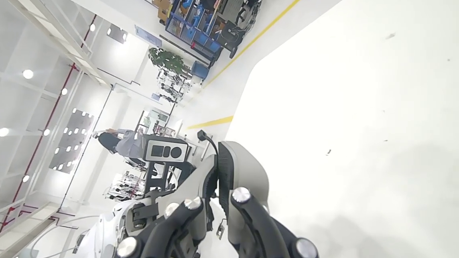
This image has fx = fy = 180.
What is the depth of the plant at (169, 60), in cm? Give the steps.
Real size: about 107.0 cm
Edges: (148, 53), (186, 67)
Size in pixels = sqrt((186 - 148)^2 + (67 - 53)^2) = 40 px
Distance = focal length * real size / size in pixels = 180 * 107.0 / 40 = 481.5 cm
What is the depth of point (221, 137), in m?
2.75
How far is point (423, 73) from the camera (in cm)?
22.9
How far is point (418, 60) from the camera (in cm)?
24.0
